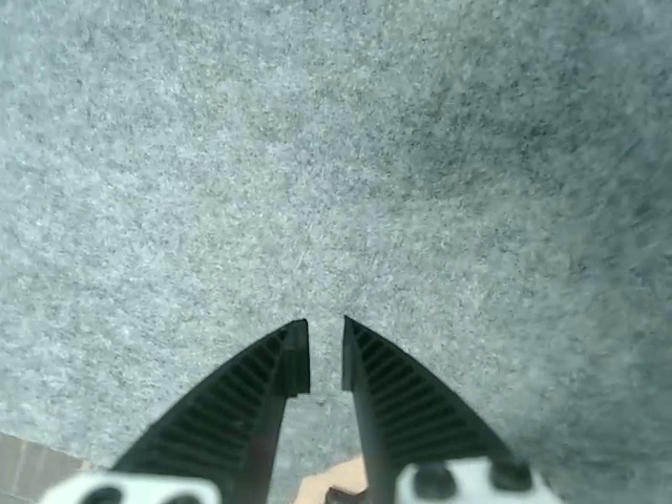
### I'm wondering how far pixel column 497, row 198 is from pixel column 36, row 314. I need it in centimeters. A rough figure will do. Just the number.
22

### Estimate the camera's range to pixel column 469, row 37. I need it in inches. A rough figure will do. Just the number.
7

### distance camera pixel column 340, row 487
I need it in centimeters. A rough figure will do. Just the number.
26

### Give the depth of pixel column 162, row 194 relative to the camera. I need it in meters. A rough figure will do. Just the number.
0.21

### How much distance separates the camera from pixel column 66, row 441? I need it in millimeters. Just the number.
252

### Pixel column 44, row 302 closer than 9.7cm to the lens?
nope

